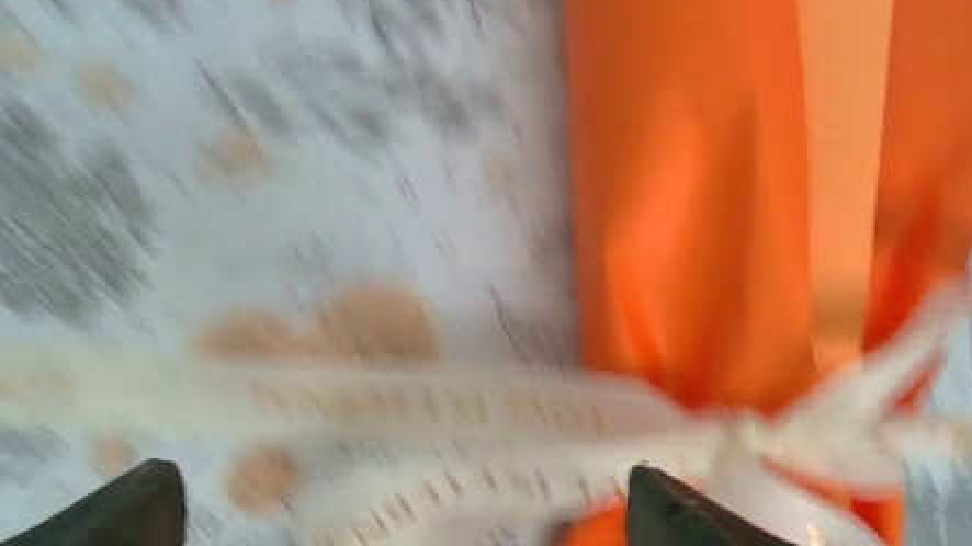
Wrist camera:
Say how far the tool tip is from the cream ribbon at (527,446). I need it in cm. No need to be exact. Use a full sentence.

Distance from the claw tips to the cream ribbon at (527,446) is estimated at 15 cm.

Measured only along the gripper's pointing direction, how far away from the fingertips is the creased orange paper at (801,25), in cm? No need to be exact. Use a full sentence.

Projected onto the approach axis, the distance from the fingertips to the creased orange paper at (801,25) comes to 18 cm.

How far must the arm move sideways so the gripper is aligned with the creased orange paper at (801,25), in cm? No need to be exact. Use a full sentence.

The left/right displacement of the creased orange paper at (801,25) relative to the tool tip is 13 cm right.

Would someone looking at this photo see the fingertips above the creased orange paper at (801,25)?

No.

